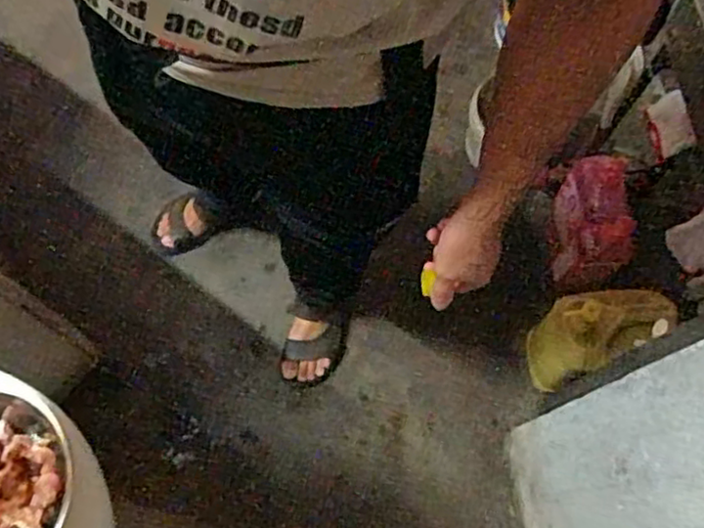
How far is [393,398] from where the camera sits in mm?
1372

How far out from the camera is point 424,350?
1.404 meters

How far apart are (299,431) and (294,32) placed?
109.3 cm

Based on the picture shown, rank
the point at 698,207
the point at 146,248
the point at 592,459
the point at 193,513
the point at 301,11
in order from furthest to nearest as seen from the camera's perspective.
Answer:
the point at 146,248 → the point at 193,513 → the point at 698,207 → the point at 592,459 → the point at 301,11

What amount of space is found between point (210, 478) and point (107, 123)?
90.3 cm

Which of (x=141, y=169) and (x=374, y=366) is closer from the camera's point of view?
(x=374, y=366)

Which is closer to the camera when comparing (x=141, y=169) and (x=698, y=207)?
(x=698, y=207)

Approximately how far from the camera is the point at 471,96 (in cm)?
140.7

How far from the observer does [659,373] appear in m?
0.686

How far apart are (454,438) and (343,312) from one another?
0.335 meters

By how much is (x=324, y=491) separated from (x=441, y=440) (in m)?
0.252

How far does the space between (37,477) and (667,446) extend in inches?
23.46

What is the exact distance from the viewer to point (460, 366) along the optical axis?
4.543ft

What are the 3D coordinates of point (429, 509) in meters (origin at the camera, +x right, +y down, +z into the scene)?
(0.150, 0.473, 1.296)

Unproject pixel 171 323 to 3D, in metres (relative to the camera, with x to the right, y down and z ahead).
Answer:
(-0.393, 0.129, 1.468)

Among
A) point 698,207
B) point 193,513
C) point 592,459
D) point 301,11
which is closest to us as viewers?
point 301,11

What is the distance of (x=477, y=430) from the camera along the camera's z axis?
4.396 ft

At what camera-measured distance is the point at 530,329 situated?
4.486ft

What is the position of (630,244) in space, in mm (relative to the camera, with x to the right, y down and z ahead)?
(496, -34, 1199)

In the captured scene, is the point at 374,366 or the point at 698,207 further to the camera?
the point at 374,366

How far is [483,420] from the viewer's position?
4.416 feet

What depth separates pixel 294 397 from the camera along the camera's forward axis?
137.0cm

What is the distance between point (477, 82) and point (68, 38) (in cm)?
109.2
